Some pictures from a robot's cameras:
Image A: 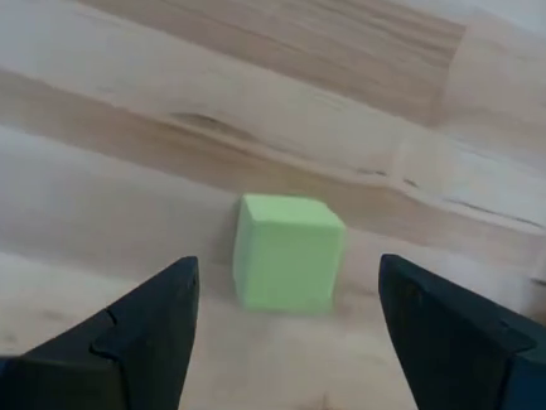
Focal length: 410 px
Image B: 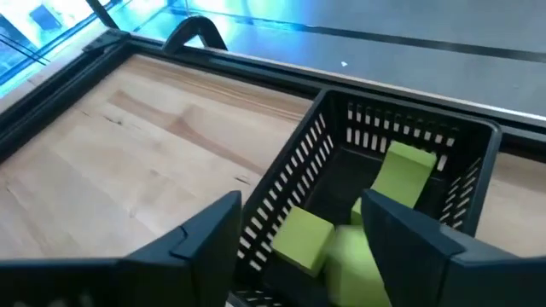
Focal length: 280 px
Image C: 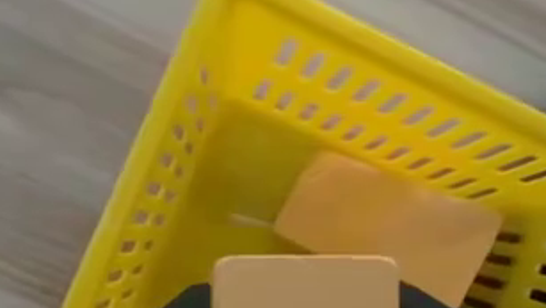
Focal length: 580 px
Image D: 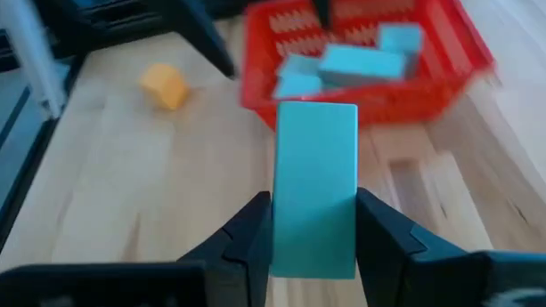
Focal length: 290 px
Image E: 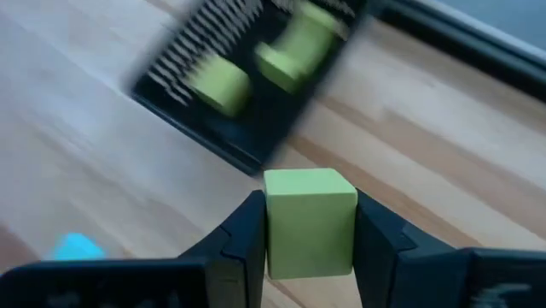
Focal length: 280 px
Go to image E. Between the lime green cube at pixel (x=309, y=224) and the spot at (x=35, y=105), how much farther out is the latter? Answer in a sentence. Depth-wise, the spot at (x=35, y=105) exceeds the lime green cube at pixel (x=309, y=224) by 15 centimeters.
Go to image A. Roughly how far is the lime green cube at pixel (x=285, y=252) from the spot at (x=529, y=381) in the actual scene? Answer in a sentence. Between the lime green cube at pixel (x=285, y=252) and the spot at (x=529, y=381), the distance is 8 centimeters.
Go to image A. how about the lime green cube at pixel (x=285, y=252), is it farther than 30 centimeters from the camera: No.
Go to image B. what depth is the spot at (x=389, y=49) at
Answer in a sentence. The spot at (x=389, y=49) has a depth from the camera of 129 centimeters.
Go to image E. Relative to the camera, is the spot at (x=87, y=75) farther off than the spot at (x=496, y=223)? Yes.
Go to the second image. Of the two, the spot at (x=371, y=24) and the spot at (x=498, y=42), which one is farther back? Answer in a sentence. Of the pair the spot at (x=371, y=24) and the spot at (x=498, y=42), the one farther out is the spot at (x=371, y=24).
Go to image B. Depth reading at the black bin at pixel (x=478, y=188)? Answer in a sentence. In camera coordinates, the black bin at pixel (x=478, y=188) has a depth of 14 centimeters.
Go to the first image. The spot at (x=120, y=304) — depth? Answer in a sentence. From where the picture was taken, the spot at (x=120, y=304) is about 8 centimeters away.
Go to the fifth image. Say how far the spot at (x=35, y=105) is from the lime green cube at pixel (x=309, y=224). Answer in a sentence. Going straight from the spot at (x=35, y=105) to the lime green cube at pixel (x=309, y=224) covers 28 centimeters.
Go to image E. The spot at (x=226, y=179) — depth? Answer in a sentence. The distance from the camera to the spot at (x=226, y=179) is 22 centimeters.
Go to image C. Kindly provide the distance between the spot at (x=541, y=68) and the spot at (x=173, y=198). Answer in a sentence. Measured point to point, the spot at (x=541, y=68) and the spot at (x=173, y=198) are 13 centimeters apart.
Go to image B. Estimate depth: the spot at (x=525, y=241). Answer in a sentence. The camera's distance to the spot at (x=525, y=241) comes out to 17 centimeters.
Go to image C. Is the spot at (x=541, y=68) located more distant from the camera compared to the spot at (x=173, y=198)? Yes.
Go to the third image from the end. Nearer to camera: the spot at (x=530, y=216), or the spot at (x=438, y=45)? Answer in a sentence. Of the spot at (x=438, y=45) and the spot at (x=530, y=216), the one nearer the lens is the spot at (x=530, y=216).
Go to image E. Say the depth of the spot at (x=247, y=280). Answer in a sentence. Relative to the camera, the spot at (x=247, y=280) sits at a depth of 7 centimeters.
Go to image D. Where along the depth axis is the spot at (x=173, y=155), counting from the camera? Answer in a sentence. From where the picture was taken, the spot at (x=173, y=155) is about 25 centimeters away.
